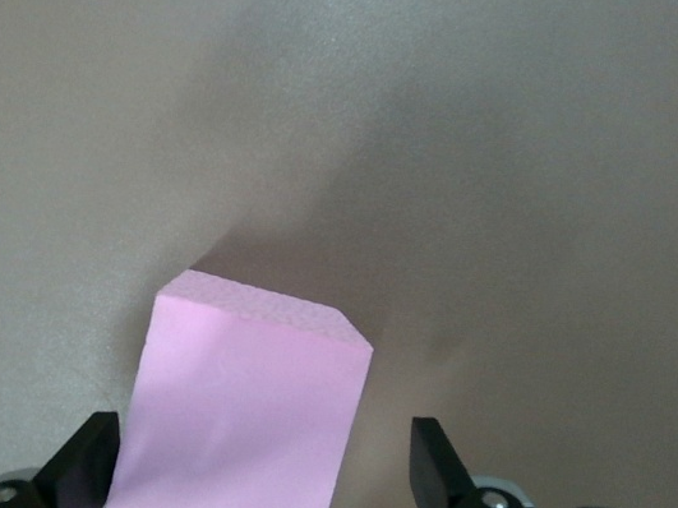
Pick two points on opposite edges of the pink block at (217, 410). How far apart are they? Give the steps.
Physical size ≈ 5.8 cm
Edge pixels: (135, 390), (347, 442)
Apparent size = √((347 - 135)² + (442 - 390)²) = 218 px
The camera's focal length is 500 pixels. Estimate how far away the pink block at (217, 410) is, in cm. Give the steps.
Distance = focal length × physical size / apparent size = 500 × 5.8 / 218 = 13.3 cm
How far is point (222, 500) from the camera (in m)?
0.131
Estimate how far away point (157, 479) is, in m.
0.128
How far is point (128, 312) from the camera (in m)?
0.186
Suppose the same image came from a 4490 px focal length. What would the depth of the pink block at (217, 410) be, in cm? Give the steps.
Distance = focal length × physical size / apparent size = 4490 × 5.8 / 218 = 119.5 cm
